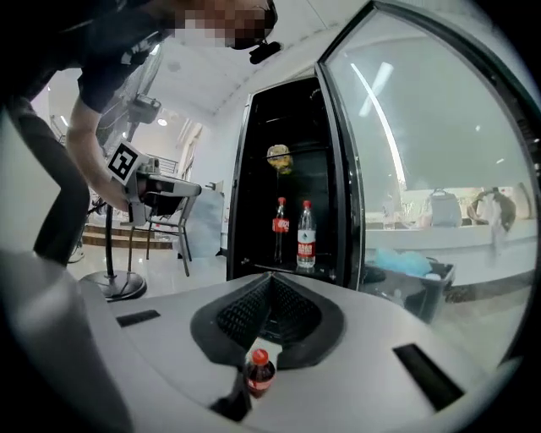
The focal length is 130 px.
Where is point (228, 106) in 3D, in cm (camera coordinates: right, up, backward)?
(-96.4, 234.3, -229.2)

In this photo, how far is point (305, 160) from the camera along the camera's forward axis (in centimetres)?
66.5

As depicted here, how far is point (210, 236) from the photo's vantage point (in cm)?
149.9

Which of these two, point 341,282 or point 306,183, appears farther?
point 306,183

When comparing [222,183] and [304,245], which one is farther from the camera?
[222,183]

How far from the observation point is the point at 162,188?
19.6 cm

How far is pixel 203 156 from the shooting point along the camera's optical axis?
9.089ft

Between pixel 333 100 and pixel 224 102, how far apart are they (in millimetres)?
3266

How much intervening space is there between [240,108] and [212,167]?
4.087ft

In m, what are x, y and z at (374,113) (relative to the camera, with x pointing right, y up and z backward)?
(0.916, 0.872, -0.772)

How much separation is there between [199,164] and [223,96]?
1.736 m

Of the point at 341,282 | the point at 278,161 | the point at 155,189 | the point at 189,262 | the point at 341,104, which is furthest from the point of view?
the point at 189,262

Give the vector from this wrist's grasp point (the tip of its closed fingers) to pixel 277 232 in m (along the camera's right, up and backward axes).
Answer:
(0.029, -0.023, -0.358)

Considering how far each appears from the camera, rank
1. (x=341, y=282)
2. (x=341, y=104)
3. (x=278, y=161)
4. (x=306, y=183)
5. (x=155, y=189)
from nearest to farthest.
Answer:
(x=155, y=189)
(x=341, y=282)
(x=341, y=104)
(x=278, y=161)
(x=306, y=183)

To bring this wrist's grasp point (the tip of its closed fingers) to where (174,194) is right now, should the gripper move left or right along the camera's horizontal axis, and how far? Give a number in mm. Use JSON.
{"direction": "left", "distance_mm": 180}

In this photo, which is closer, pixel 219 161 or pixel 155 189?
pixel 155 189

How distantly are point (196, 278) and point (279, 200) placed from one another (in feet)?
2.796

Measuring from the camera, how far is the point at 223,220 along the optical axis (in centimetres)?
165.3

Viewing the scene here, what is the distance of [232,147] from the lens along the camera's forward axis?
1.823 meters

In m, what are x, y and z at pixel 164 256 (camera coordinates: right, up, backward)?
(-1.230, -0.516, -1.159)

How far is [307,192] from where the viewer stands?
647mm

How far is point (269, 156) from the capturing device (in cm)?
52.8

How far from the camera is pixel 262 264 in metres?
0.430

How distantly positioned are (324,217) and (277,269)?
353mm

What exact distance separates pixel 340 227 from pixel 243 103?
2.818m

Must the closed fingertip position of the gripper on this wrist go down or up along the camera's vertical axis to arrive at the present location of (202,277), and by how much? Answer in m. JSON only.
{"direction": "down", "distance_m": 0.450}

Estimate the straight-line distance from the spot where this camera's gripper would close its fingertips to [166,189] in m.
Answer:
0.234
